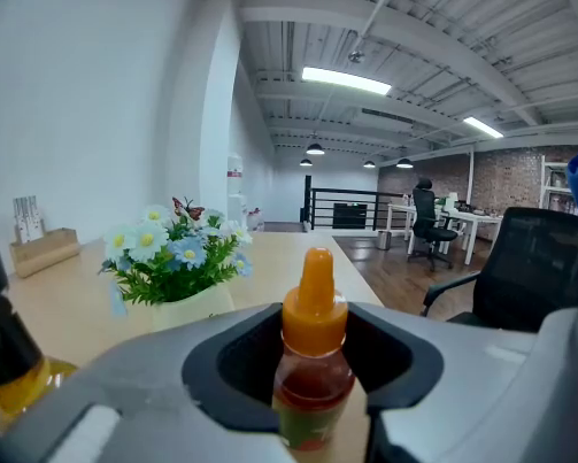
[request] Does this frame include the bottle? Yes or no?
[reply] Yes.
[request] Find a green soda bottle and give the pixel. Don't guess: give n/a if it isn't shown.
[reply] n/a
